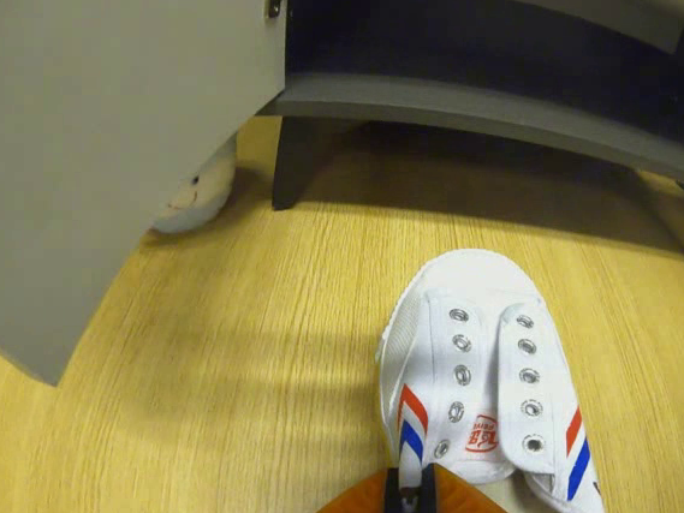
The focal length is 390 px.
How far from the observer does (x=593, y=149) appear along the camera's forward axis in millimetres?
233

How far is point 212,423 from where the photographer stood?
0.21m

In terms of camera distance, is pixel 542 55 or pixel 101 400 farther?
pixel 542 55

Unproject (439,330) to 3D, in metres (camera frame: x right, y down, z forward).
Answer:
(0.043, 0.038, 0.164)

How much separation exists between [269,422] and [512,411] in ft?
0.49

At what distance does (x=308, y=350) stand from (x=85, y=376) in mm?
178

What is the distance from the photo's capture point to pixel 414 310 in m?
0.17

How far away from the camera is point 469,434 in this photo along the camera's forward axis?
0.462ft

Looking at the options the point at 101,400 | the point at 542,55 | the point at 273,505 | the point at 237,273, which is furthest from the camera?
the point at 542,55

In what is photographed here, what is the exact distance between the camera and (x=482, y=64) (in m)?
0.37

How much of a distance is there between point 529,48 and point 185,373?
0.53 m

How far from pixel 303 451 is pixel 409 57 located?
42.1 cm

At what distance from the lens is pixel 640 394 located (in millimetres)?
217

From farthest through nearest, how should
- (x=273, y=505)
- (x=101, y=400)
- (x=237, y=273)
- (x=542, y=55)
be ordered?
(x=542, y=55) > (x=237, y=273) > (x=101, y=400) > (x=273, y=505)

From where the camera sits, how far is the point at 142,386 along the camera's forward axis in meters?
0.23

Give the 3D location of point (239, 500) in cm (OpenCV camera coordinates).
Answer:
(-6.7, 15.5, 17.5)

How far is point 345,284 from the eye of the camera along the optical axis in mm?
304

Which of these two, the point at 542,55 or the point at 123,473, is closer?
the point at 123,473

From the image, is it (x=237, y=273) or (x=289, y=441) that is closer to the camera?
(x=289, y=441)

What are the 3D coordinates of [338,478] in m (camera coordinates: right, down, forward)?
(-0.007, 0.143, 0.186)

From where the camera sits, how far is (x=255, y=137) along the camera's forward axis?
48.2 centimetres

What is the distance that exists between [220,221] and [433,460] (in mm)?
302

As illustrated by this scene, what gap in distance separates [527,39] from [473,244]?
319mm
